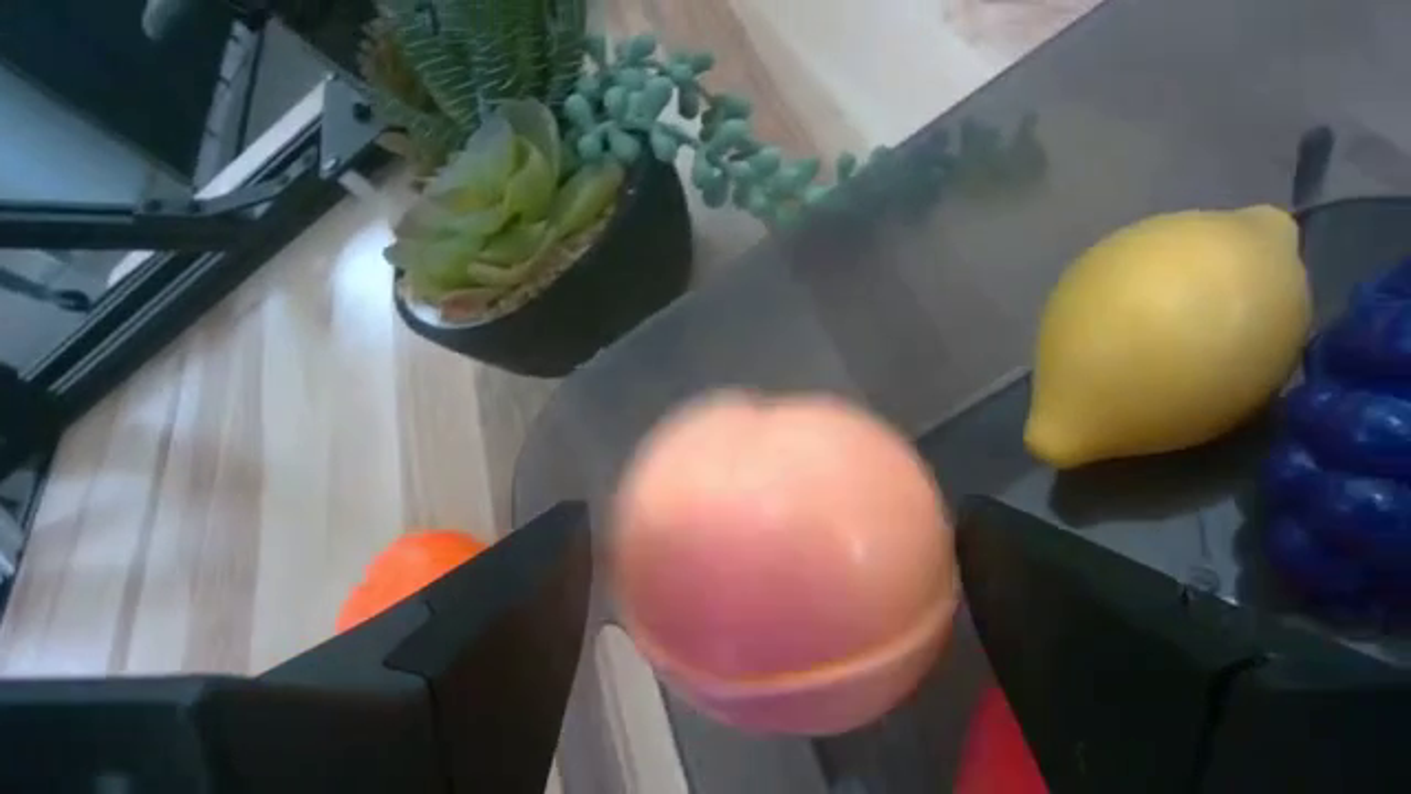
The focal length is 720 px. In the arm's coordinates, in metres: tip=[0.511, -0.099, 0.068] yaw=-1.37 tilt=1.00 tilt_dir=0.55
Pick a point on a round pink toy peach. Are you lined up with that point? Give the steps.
Round pink toy peach: pixel (785, 550)
Where the gripper would land if lowered straight down: (779, 523)
Gap right in the image ~ 0.008 m
Gap up in the image ~ -0.012 m
Image right, in the arm's axes = (cos(yaw), sin(yaw)) = (cos(-1.37), sin(-1.37)) = (0.199, -0.980)
Image up, in the arm's axes = (-sin(yaw), cos(yaw)) = (0.980, 0.199)
Move = gap right * image right + gap up * image up = 0.008 * (0.199, -0.980) + (-0.012) * (0.980, 0.199) = (-0.010, -0.010) m
Goal = tip + move = (0.511, -0.099) + (-0.010, -0.010) = (0.501, -0.109) m
Length of the move = sqrt((-0.010)**2 + (-0.010)**2) = 0.014 m
Lined up (within 0.02 m)? 0.014 < 0.02, so yes
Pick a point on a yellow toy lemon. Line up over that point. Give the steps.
Yellow toy lemon: pixel (1165, 331)
Where the gripper would land if lowered straight down: (779, 523)
Gap right in the image ~ 0.063 m
Gap up in the image ~ 0.035 m
Image right, in the arm's axes = (cos(yaw), sin(yaw)) = (cos(-1.37), sin(-1.37)) = (0.199, -0.980)
Image up, in the arm's axes = (-sin(yaw), cos(yaw)) = (0.980, 0.199)
Move = gap right * image right + gap up * image up = 0.063 * (0.199, -0.980) + 0.035 * (0.980, 0.199) = (0.047, -0.055) m
Goal = tip + move = (0.511, -0.099) + (0.047, -0.055) = (0.558, -0.154) m
Length of the move = sqrt(0.047**2 + (-0.055)**2) = 0.072 m
Already lined up (within 0.02 m)? 0.072 >= 0.02, so no
